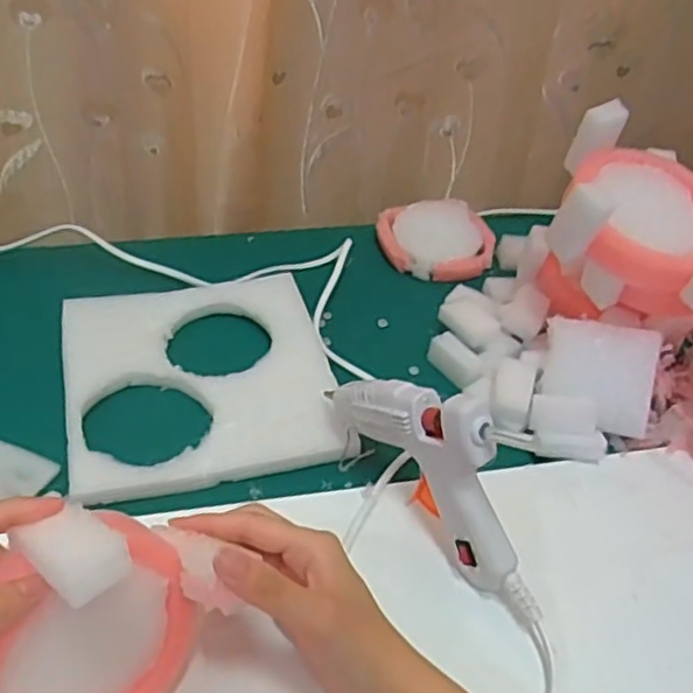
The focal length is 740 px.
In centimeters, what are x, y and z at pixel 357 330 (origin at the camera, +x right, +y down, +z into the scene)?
(0.9, -1.2, 58.0)

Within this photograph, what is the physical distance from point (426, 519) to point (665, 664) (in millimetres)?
147

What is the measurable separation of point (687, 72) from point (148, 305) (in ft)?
2.113

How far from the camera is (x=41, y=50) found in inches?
25.36

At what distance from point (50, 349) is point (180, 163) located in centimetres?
24.9

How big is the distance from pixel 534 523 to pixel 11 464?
0.319m

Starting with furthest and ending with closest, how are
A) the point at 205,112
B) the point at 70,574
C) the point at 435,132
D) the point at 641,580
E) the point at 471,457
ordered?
the point at 435,132 → the point at 205,112 → the point at 641,580 → the point at 471,457 → the point at 70,574

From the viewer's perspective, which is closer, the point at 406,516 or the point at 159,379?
the point at 406,516

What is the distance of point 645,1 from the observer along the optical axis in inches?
29.38

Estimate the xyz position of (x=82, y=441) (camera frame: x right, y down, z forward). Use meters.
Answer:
(-0.164, 0.059, 0.461)

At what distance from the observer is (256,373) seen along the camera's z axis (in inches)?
20.57

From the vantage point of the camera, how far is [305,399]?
0.502 metres

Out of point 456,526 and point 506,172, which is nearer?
point 456,526

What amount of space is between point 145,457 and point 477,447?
0.205 metres

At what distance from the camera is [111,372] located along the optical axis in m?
0.507

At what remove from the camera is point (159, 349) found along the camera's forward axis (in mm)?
527

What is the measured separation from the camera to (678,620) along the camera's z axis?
0.415 m

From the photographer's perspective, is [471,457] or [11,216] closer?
[471,457]

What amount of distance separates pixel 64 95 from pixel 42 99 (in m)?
0.020

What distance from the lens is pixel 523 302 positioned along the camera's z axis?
0.579 metres

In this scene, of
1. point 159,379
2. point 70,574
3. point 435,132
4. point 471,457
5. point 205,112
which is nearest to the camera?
point 70,574

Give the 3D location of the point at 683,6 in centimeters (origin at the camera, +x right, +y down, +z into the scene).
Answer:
(34.6, -35.0, 76.4)

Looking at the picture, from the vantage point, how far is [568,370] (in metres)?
0.513
